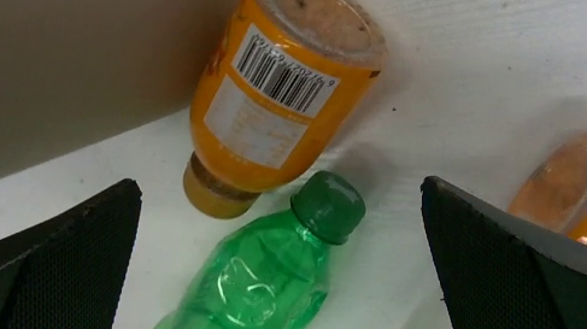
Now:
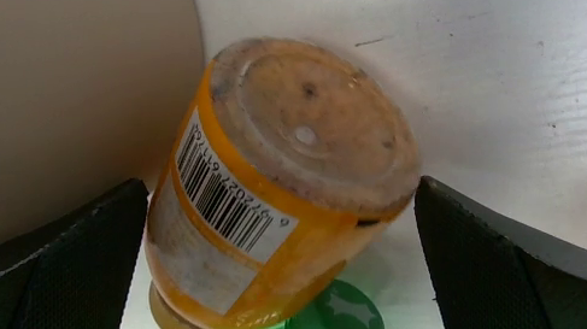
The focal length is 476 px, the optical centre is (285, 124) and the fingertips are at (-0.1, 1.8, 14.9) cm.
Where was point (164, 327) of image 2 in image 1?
[200, 204]
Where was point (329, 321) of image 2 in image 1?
[327, 191]
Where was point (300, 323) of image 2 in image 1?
[304, 196]
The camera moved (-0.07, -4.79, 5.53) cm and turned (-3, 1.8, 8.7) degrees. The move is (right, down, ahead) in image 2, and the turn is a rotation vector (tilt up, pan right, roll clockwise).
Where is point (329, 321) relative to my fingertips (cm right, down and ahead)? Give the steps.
Same point in image 1: (327, 191)
Lens distortion: small
With the camera's turn undone = (327, 191) rotated by (3, -1.8, -8.7) degrees = (320, 160)
Shift in y = 160 − 321 = -161 px
Pixels from centre = 160 − 124 = 36 px
Depth = (focal length × move down − pixels from centre × move ahead) / shift = (476 × (-4.79) − 36 × 5.53) / (-161) = (-2280.04 − 199.08) / (-161) = -2479.12 / (-161) = 15.4 cm
Right of the camera = (x − centre x) × depth / focal length = (329 − 285) × 15.4 / 476 = 1.4 cm
Down from the camera = (y − centre y) × depth / focal length = (321 − 124) × 15.4 / 476 = 6.4 cm
Offset = (right, down, depth) − fingertips = (1.4, 6.4, 15.4) − (-0.1, 1.8, 14.9) = (1.5, 4.6, 0.5) cm
Between the fingers? no
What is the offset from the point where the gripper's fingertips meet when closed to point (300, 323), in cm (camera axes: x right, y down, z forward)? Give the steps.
Same point in image 1: (304, 196)
Lens distortion: small
With the camera's turn undone = (304, 196) rotated by (3, -1.8, -8.7) degrees = (298, 168)
Shift in y = 168 − 323 = -155 px
Pixels from centre = 168 − 124 = 44 px
Depth = (focal length × move down − pixels from centre × move ahead) / shift = (476 × (-4.79) − 44 × 5.53) / (-155) = (-2280.04 − 243.32) / (-155) = -2523.36 / (-155) = 16.3 cm
Right of the camera = (x − centre x) × depth / focal length = (300 − 285) × 16.3 / 476 = 0.5 cm
Down from the camera = (y − centre y) × depth / focal length = (323 − 124) × 16.3 / 476 = 6.8 cm
Offset = (right, down, depth) − fingertips = (0.5, 6.8, 16.3) − (-0.1, 1.8, 14.9) = (0.6, 5.0, 1.4) cm
Between the fingers? no
